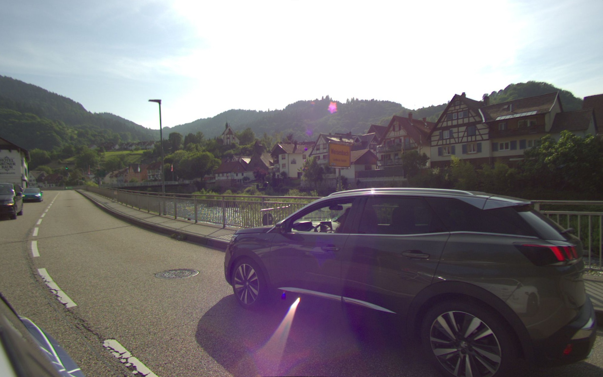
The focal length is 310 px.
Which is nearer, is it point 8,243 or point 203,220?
point 8,243

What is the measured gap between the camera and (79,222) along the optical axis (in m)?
17.1

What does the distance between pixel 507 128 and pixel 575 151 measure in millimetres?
12435

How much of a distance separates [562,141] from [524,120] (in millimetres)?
9062

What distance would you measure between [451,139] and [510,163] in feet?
29.0

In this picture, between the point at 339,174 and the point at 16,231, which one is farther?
the point at 339,174

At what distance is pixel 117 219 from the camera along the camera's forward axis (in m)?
18.9

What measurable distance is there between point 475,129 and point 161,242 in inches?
1903

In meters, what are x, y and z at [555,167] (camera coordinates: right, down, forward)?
(26.57, -1.96, 32.24)

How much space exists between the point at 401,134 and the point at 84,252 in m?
58.9

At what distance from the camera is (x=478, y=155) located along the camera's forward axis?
46.1 meters

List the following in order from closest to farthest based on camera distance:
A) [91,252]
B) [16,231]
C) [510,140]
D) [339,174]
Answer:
1. [91,252]
2. [16,231]
3. [510,140]
4. [339,174]

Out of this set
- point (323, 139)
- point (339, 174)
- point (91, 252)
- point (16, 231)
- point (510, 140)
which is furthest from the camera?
point (323, 139)

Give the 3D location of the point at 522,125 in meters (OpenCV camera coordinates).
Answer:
(32.08, -8.51, 44.56)

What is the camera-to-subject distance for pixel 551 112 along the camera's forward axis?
39966mm

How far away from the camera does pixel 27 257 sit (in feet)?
25.0

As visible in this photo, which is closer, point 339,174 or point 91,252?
point 91,252

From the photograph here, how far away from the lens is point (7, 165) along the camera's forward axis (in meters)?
68.3

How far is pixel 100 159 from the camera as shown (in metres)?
44.8

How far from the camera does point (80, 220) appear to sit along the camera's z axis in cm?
1852

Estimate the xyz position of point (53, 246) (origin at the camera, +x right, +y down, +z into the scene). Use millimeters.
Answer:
(-7319, 1726, 9429)

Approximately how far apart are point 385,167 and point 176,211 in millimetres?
50975

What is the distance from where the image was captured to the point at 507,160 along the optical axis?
1714 inches
